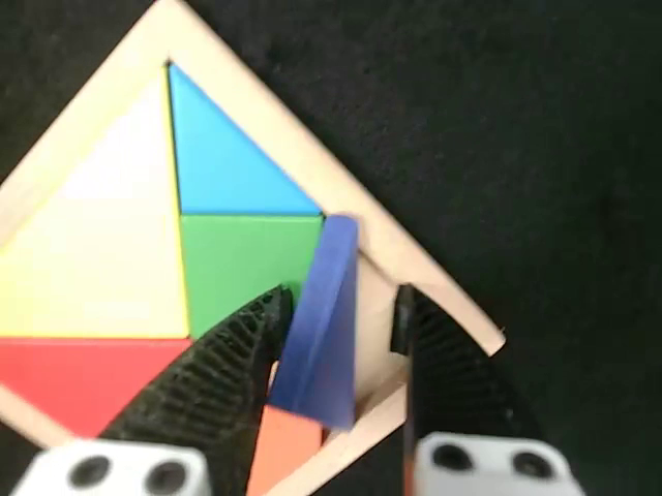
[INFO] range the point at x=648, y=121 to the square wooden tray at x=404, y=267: 2.8 inches.
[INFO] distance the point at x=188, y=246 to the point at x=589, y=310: 4.5 inches.
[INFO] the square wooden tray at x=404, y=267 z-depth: 4.9 inches.
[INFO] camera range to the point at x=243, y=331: 4.3 inches.
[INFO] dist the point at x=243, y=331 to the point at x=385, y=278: 1.6 inches.
